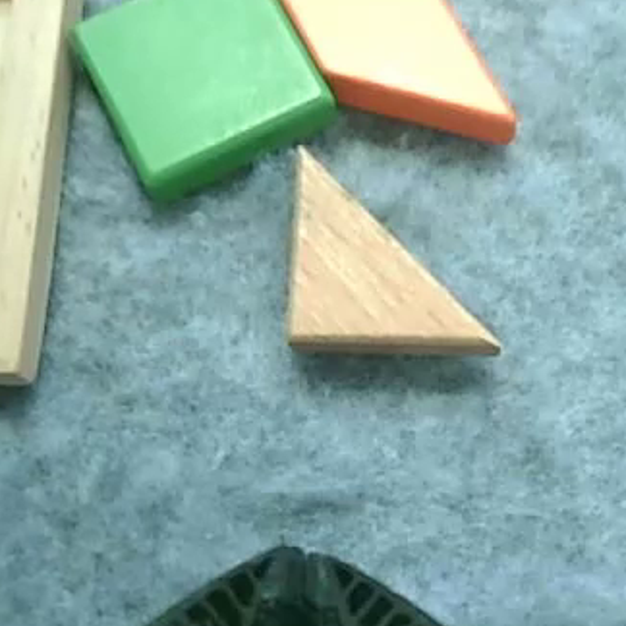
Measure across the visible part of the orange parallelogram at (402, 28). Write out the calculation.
True size ≈ 2.6 cm
Opposite edges: (325, 76), (447, 2)
Size in the image = √((447 - 325)² + (76 - 2)²) = 143 px
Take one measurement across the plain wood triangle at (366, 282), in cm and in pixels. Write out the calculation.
True size ≈ 2.4 cm
Opposite edges: (302, 348), (403, 246)
Size in the image = √((403 - 302)² + (348 - 246)²) = 144 px
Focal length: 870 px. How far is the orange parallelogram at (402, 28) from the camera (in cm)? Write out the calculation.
Distance = focal length · true size / size in the image = 870 · 2.6 / 143 = 15.8 cm
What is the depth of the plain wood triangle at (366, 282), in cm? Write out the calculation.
Distance = focal length · true size / size in the image = 870 · 2.4 / 144 = 14.5 cm
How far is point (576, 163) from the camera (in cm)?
15.9
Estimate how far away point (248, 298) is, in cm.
15.4
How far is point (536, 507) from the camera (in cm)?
14.6
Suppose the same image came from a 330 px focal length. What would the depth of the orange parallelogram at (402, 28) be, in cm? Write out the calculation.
Distance = focal length · true size / size in the image = 330 · 2.6 / 143 = 6.0 cm
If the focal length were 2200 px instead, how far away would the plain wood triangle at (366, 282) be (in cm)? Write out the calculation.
Distance = focal length · true size / size in the image = 2200 · 2.4 / 144 = 36.7 cm
